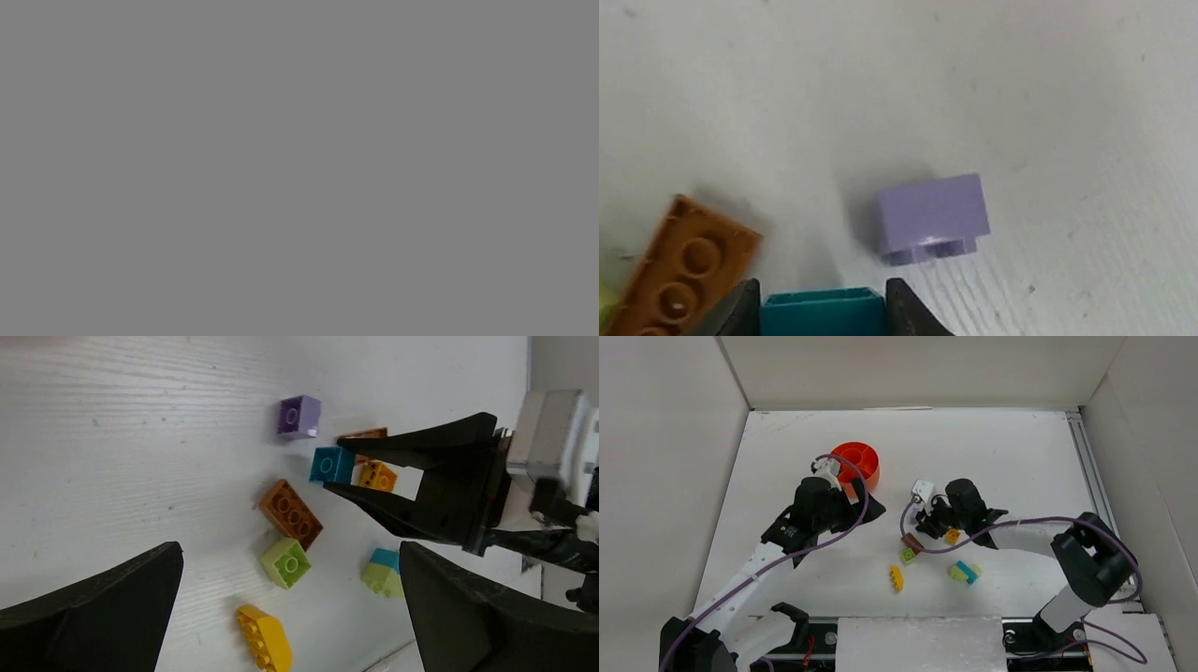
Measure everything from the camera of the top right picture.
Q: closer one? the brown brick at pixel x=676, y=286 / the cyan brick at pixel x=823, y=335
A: cyan brick
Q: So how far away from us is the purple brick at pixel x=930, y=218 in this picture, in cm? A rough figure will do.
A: 17
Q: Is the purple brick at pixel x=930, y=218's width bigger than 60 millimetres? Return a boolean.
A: False
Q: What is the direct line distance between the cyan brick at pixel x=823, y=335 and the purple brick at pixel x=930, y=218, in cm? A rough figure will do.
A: 5
